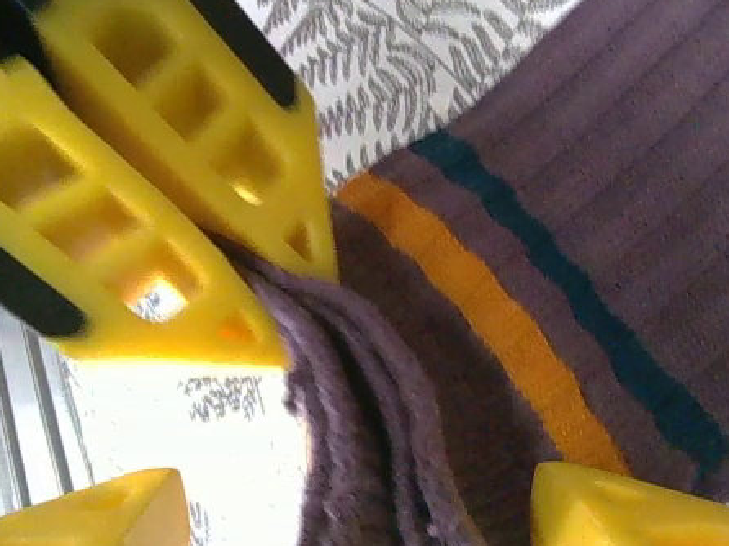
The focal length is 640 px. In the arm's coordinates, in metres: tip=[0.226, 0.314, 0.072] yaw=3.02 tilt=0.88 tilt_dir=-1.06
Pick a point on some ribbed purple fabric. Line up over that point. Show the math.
Ribbed purple fabric: at (657, 183)
Where the gripper would land: (359, 496)
Error right in the picture ≈ 0.036 m
Error up in the picture ≈ 0.057 m
Picture right, in the arm's axes = (cos(yaw), sin(yaw)) = (cos(3.02), sin(3.02)) = (-0.993, 0.121)
Picture up, in the arm's axes = (-sin(yaw), cos(yaw)) = (-0.121, -0.993)
Move = error right × picture right + error up × picture up = 0.036 × (-0.993, 0.121) + 0.057 × (-0.121, -0.993) = (-0.043, -0.052) m
Goal = tip + move = (0.226, 0.314) + (-0.043, -0.052) = (0.183, 0.262) m
Length of the move = √((-0.043)² + (-0.052)²) = 0.067 m
Lined up to begin with (within 0.02 m)? 0.067 ≥ 0.02, so no
